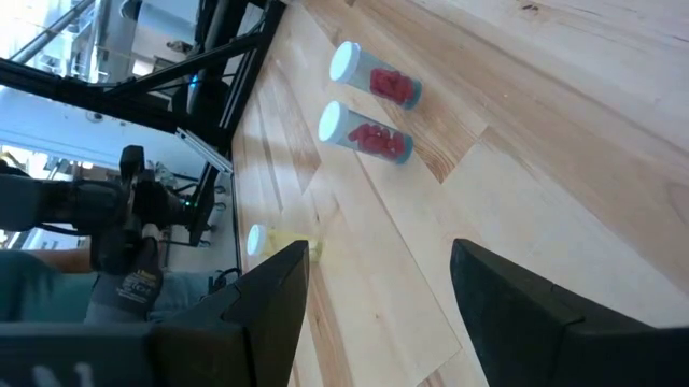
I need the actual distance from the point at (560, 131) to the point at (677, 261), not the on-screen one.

The distance is about 2.6 in.

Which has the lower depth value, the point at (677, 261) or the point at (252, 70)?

The point at (677, 261) is in front.

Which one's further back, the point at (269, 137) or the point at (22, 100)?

That's the point at (22, 100).

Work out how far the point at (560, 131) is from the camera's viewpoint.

Around 6.0 in.

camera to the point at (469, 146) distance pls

7.6 in, roughly.

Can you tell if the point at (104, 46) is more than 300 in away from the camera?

no

